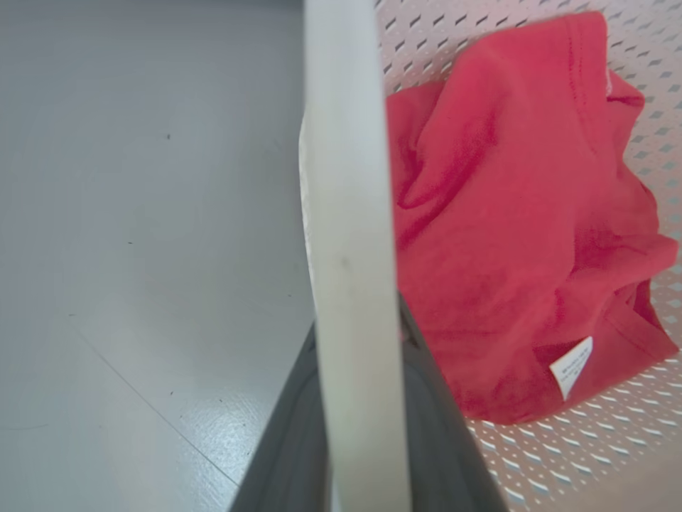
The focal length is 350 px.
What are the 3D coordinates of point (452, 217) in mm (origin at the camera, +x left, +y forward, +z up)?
(-48, 143, 16)

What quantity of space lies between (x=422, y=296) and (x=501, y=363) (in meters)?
0.051

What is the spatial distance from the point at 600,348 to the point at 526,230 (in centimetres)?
10.1

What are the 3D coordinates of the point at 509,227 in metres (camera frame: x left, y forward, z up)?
(-0.070, 0.137, 0.012)

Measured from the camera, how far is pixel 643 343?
17.8 cm

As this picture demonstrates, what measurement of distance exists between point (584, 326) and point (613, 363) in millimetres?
59

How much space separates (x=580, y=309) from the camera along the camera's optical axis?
14.3 cm

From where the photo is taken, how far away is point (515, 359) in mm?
158

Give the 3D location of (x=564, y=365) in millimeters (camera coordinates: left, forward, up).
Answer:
(-107, 157, -53)

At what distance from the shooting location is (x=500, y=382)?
162 mm

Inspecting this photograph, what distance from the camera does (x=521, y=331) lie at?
0.145m

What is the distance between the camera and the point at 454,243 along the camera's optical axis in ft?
0.472

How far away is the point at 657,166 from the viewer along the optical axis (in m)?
0.181

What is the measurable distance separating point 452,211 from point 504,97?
5.1cm

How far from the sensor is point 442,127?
139 mm

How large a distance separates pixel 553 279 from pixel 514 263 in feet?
0.060

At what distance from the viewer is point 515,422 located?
0.167 m

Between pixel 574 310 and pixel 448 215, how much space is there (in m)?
0.071
